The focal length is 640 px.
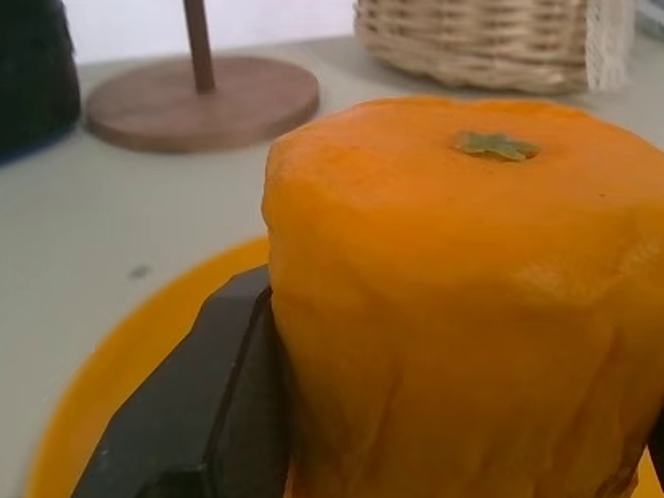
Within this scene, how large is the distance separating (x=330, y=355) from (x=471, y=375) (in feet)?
0.051

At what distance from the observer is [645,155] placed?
79mm

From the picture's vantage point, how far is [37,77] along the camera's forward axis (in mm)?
356

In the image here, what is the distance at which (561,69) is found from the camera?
39.5 cm

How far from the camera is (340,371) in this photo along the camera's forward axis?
7.0cm

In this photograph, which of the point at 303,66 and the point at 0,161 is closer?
the point at 0,161

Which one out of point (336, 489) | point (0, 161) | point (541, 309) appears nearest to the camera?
point (541, 309)

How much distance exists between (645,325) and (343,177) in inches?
1.40

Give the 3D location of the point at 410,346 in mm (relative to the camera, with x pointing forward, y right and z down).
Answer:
(64, 8, 10)

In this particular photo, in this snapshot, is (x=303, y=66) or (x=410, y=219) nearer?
(x=410, y=219)

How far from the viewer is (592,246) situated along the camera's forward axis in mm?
61

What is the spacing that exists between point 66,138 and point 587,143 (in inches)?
14.30

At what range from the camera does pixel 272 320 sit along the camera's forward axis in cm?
8.2

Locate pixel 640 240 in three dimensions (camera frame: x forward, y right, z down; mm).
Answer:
(62, 32, -1)

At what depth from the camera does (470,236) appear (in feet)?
0.200

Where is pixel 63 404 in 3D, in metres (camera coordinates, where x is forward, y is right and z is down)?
(0.174, -0.069, 0.040)

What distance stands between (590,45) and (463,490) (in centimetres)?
36.8

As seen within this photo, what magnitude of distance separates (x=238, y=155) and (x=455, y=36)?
0.519ft

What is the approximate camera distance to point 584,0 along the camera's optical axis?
1.213 feet

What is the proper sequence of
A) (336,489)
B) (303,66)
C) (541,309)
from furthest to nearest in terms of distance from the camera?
1. (303,66)
2. (336,489)
3. (541,309)

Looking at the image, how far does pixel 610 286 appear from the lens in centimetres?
5.9

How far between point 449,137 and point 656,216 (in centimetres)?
2.9
